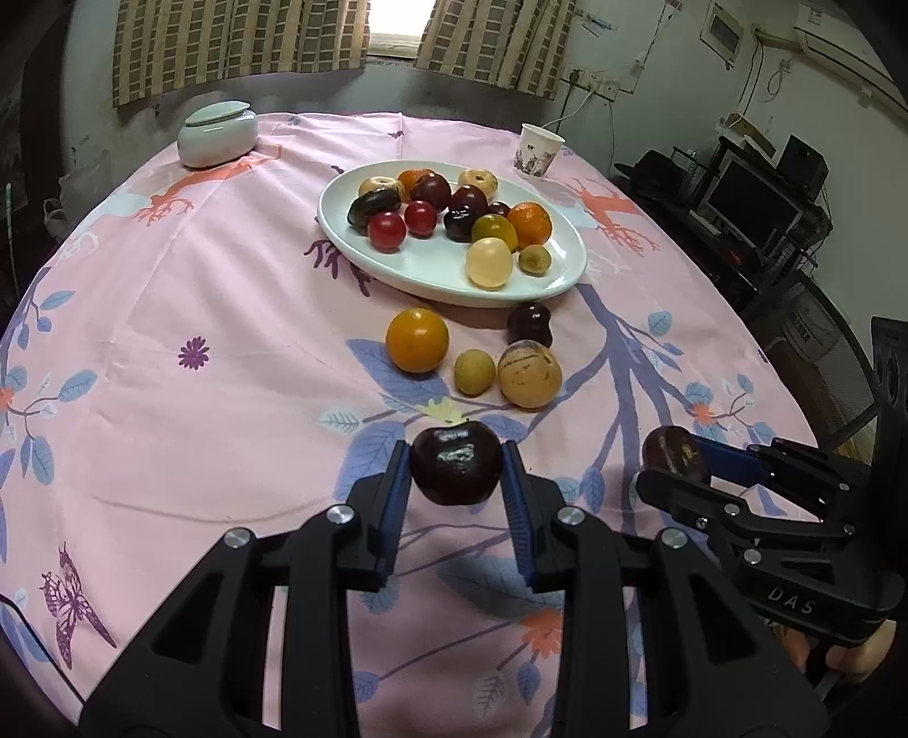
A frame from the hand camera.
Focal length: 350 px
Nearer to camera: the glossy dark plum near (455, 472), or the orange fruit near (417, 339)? the glossy dark plum
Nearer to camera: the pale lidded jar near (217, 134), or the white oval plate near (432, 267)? the white oval plate
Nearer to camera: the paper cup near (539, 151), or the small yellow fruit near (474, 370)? the small yellow fruit
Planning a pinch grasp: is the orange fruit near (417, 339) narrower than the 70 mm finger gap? yes
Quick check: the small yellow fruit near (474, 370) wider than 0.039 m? no
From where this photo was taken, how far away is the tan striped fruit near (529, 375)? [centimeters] ~20 cm
